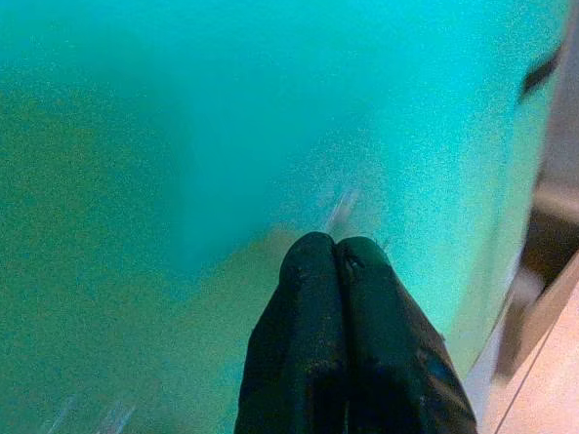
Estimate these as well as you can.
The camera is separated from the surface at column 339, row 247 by 0.09 m.
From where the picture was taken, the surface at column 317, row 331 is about 0.06 m away.
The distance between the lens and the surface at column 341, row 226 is 0.12 m.
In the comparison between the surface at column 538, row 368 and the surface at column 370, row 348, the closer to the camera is the surface at column 370, row 348.
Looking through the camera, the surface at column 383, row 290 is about 0.07 m away.
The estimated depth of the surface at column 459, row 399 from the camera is 0.06 m.
